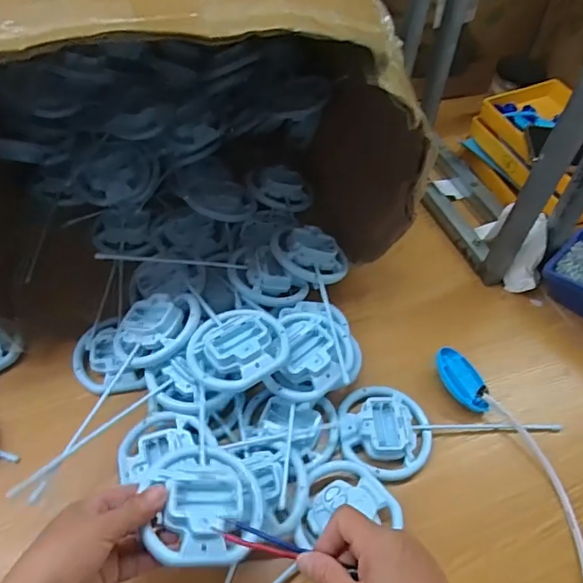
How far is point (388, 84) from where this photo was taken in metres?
0.460

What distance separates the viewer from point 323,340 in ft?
1.769

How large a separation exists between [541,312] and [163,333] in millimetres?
477

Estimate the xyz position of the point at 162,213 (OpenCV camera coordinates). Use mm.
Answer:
(-185, -112, 728)

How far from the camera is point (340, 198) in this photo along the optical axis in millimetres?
747

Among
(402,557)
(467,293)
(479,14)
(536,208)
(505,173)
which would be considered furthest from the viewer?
(479,14)

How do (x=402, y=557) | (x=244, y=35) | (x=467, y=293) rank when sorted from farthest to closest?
(x=467, y=293)
(x=244, y=35)
(x=402, y=557)

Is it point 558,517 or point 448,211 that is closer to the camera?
point 558,517

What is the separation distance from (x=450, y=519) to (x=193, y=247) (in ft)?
1.462

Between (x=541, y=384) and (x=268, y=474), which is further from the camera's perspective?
(x=541, y=384)

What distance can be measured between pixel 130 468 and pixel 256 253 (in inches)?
11.04

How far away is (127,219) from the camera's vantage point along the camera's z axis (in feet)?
2.275

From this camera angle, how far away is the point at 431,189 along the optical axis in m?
0.766

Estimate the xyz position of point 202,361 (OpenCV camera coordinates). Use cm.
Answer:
(-9.2, 7.2, 52.4)

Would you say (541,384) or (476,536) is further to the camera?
(541,384)

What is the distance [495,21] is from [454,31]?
0.197 m

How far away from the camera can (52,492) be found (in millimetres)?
543

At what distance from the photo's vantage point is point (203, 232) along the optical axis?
2.292ft

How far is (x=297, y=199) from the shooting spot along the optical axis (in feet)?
2.399

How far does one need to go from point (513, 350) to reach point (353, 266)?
0.227 m

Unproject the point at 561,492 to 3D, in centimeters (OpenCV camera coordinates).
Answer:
(27.2, 20.2, 51.1)

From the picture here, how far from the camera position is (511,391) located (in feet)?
1.929

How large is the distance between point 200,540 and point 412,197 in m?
0.419
